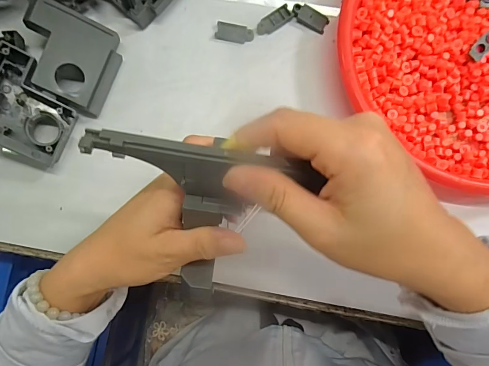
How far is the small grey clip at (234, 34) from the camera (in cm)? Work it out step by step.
Opposite edges: (215, 29), (254, 37)
Real size ≈ 3.7 cm
Size in the image = sqrt((254 - 215)^2 + (37 - 29)^2) = 40 px
Focal length ≈ 350 px
Depth = focal length * real size / size in the image = 350 * 3.7 / 40 = 32.4 cm
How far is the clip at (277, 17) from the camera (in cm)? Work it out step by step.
Opposite edges: (255, 33), (292, 9)
Real size ≈ 4.0 cm
Size in the image = sqrt((292 - 255)^2 + (33 - 9)^2) = 44 px
Depth = focal length * real size / size in the image = 350 * 4.0 / 44 = 31.8 cm
